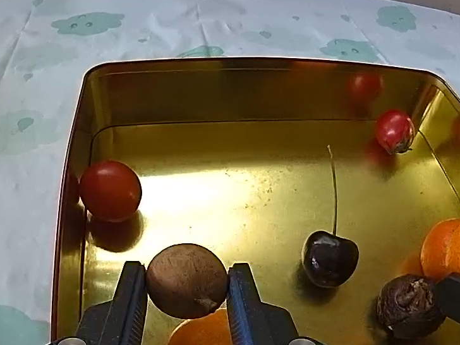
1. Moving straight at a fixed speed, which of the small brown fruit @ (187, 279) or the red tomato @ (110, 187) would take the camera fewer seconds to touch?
The small brown fruit.
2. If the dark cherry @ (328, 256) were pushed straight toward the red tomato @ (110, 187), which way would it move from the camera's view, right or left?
Left.
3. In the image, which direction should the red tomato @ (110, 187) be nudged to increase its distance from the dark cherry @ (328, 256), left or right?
Left.
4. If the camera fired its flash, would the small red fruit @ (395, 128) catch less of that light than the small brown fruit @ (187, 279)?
Yes.
